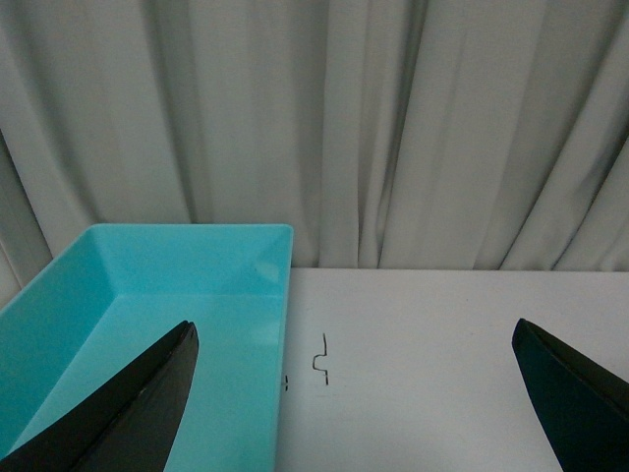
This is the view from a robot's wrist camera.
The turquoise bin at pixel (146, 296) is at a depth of 50 centimeters.
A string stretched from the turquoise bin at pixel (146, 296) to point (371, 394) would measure 31 centimeters.
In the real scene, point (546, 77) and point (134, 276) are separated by 53 centimeters, point to point.
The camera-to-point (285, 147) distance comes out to 46 centimeters.
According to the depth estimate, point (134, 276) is 49 centimeters from the camera.
